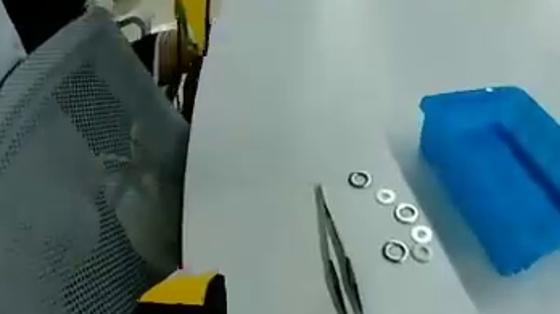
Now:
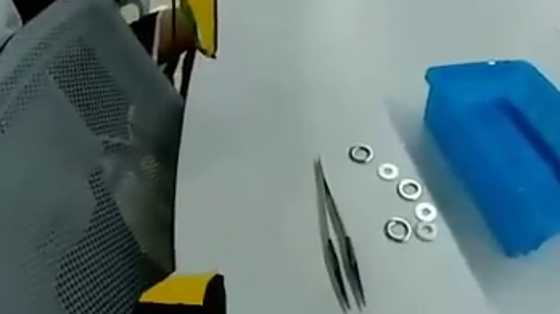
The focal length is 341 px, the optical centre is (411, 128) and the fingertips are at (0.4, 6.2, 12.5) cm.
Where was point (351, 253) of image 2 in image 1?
[351, 272]
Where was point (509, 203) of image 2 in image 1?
[501, 225]
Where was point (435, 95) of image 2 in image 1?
[429, 123]
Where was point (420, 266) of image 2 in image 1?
[417, 285]
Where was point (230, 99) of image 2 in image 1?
[235, 125]
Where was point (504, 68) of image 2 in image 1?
[496, 94]
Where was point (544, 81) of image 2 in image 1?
[535, 105]
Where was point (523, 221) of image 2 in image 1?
[515, 241]
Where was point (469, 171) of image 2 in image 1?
[463, 195]
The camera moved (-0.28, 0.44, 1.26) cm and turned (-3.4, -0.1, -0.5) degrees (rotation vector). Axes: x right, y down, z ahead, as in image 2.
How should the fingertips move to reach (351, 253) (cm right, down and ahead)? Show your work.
Same point in image 1: (351, 272)
Lens distortion: too large to triangulate
Estimated depth ≈ 21.1 cm
Right of the camera ≈ -3.9 cm
Down from the camera ≈ 8.2 cm
From the fingertips = (right, down, depth) − fingertips = (-3.9, 8.2, 21.1) − (0.4, 6.2, 12.5) = (-4.3, 2.0, 8.6) cm
Would the fingertips close on that exact spot? no
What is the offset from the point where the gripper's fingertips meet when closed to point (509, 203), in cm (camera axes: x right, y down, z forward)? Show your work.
Same point in image 1: (501, 225)
Lens distortion: small
Corrected for the turn = (501, 225) rotated by (3.4, 0.1, 0.5) degrees = (500, 204)
Disparity in x = 500 − 509 = -9 px, too small to triangulate
Estimated depth ≈ 21.6 cm
Right of the camera ≈ 6.5 cm
Down from the camera ≈ 5.0 cm
From the fingertips = (right, down, depth) − fingertips = (6.5, 5.0, 21.6) − (0.4, 6.2, 12.5) = (6.1, -1.2, 9.1) cm
Would the fingertips close on that exact spot? no
